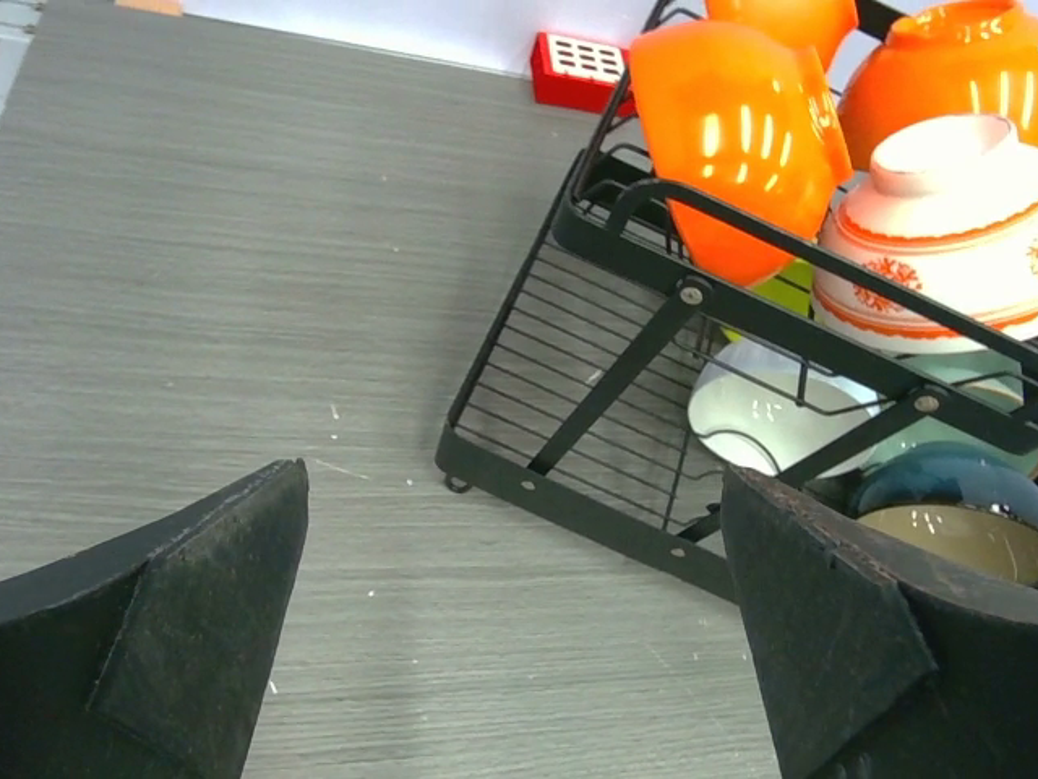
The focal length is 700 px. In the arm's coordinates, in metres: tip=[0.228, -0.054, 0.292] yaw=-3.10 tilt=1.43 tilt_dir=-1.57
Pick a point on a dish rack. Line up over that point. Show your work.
Dish rack: at (568, 438)
Going straight down, the gripper lands at: (381, 689)
Offset right in the picture ≈ 0.072 m
Offset up in the picture ≈ 0.104 m
Picture right, in the arm's axes = (cos(yaw), sin(yaw)) = (cos(-3.10), sin(-3.10)) = (-0.999, -0.042)
Picture up, in the arm's axes = (-sin(yaw), cos(yaw)) = (0.042, -0.999)
Move = offset right × picture right + offset up × picture up = 0.072 × (-0.999, -0.042) + 0.104 × (0.042, -0.999) = (-0.068, -0.107) m
Goal = tip + move = (0.228, -0.054) + (-0.068, -0.107) = (0.160, -0.161) m
Distance to move = √((-0.068)² + (-0.107)²) = 0.127 m
Lined up before the move (within 0.02 m)? 0.127 ≥ 0.02, so no
